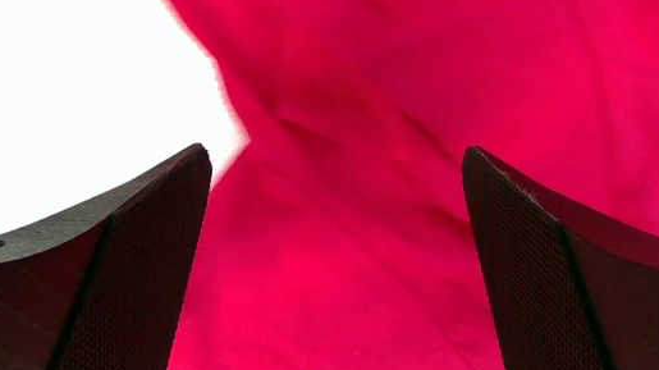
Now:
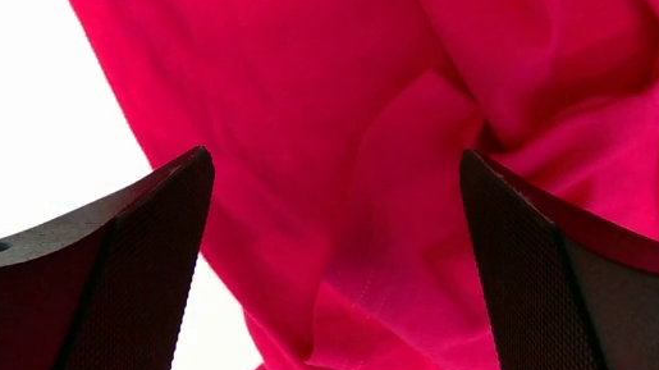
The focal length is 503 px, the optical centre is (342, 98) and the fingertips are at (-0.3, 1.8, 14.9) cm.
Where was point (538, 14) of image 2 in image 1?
out of view
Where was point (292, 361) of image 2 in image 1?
[264, 115]
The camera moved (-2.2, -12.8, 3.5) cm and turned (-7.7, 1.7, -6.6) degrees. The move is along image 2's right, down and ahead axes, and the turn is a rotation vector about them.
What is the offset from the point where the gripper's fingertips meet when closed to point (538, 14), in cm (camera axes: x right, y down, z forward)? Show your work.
In image 1: out of view, so can't triangulate
Depth by eye ≈ 16.0 cm
Right of the camera = (x - centre x) * depth / focal length = (538 - 342) * 16.0 / 503 = 6.2 cm
Down from the camera = (y - centre y) * depth / focal length = (14 - 98) * 16.0 / 503 = -2.7 cm
From the fingertips = (right, down, depth) - fingertips = (6.2, -2.7, 16.0) - (-0.3, 1.8, 14.9) = (6.5, -4.5, 1.1) cm
Between the fingers? no
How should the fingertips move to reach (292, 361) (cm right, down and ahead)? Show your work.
In image 1: (264, 115)
Lens distortion: small
Corrected for the turn = (264, 115) rotated by (7.7, -1.7, 6.6) degrees = (251, 37)
Disparity in y = 37 - 361 = -324 px
Pixels from centre = 37 - 98 = -61 px
Depth = (focal length * move down - pixels from centre * move ahead) / disparity = (503 * (-12.8) - (-61) * 3.5) / (-324) = (-6438.4 - (-213.5)) / (-324) = -6224.9 / (-324) = 19.2 cm
Right of the camera ≈ -1.9 cm
Down from the camera ≈ 10.2 cm
From the fingertips = (right, down, depth) - fingertips = (-1.9, 10.2, 19.2) - (-0.3, 1.8, 14.9) = (-1.6, 8.4, 4.3) cm
Between the fingers? no
